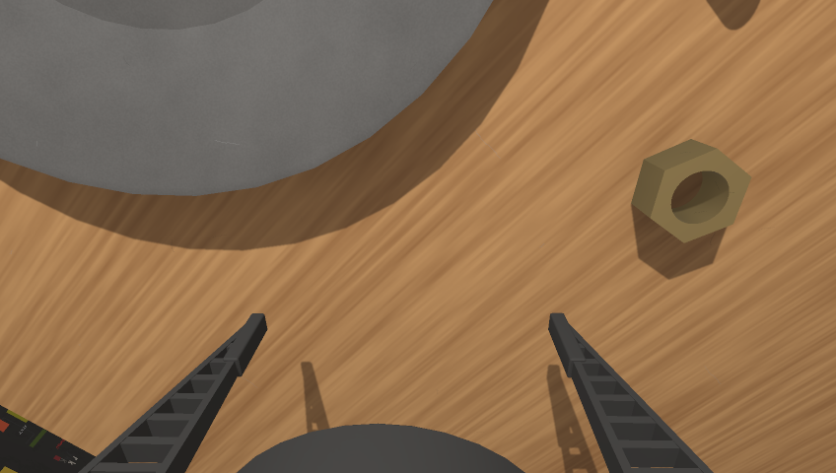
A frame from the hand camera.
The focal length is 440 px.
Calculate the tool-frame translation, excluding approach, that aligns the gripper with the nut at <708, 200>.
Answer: It needs 4.6 in to the right and 1.6 in up.
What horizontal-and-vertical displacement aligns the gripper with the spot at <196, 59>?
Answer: That's 2.9 in to the left and 3.7 in up.
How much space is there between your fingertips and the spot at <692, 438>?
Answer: That's about 7.1 in.
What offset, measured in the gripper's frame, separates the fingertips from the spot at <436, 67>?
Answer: The spot at <436, 67> is 0.4 in to the right, 3.6 in up and 0.4 in forward.
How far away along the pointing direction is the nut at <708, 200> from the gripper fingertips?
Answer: Something like 1.0 in.
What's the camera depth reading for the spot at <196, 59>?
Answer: It's about 6.1 in away.
